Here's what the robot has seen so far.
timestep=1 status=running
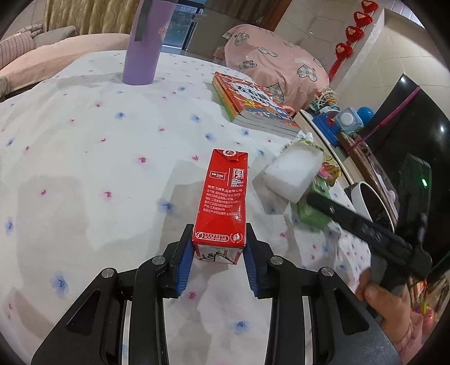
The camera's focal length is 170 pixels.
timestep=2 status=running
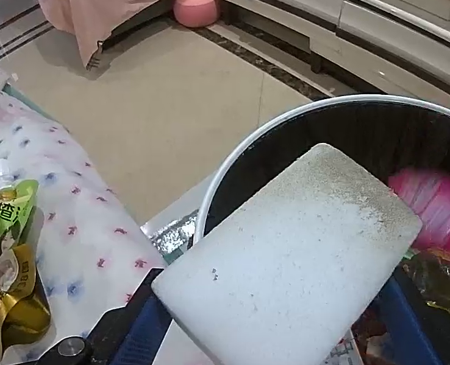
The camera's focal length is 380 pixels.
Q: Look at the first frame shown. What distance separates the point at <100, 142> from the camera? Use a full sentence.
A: Relative to the camera, the point at <100, 142> sits at a depth of 15.4 cm.
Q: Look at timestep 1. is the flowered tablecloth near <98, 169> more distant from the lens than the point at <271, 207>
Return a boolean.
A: false
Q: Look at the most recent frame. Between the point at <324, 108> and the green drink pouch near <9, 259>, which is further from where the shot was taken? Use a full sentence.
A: Between the green drink pouch near <9, 259> and the point at <324, 108>, the object deeper in the scene is the point at <324, 108>.
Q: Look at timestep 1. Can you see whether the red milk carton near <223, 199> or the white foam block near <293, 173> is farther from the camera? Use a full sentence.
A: Out of the red milk carton near <223, 199> and the white foam block near <293, 173>, the one further from the camera is the white foam block.
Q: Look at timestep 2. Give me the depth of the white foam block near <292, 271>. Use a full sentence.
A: Along the camera's viewing axis, the white foam block near <292, 271> is 9.9 cm out.
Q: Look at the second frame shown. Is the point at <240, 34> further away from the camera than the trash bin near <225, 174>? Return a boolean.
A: true
